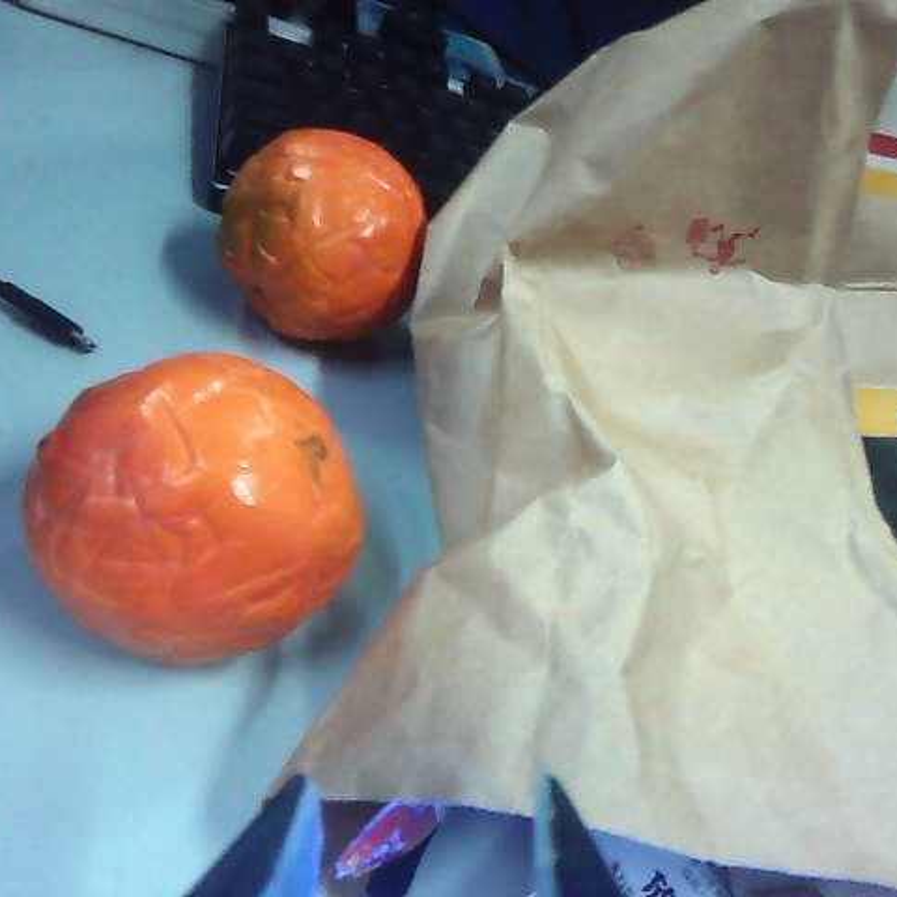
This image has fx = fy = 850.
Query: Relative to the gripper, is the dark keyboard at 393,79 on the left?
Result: Yes
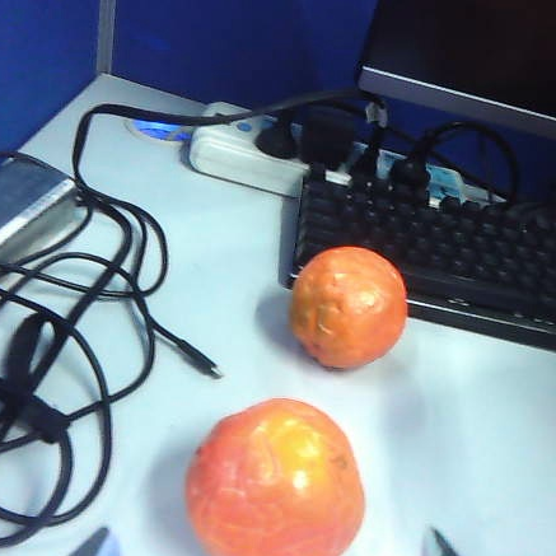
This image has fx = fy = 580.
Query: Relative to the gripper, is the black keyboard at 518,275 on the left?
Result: No
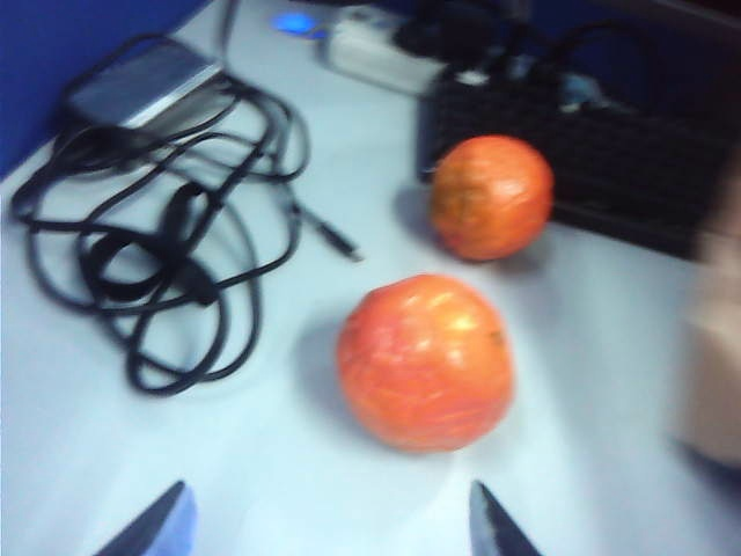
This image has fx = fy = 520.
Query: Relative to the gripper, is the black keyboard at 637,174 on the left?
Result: No
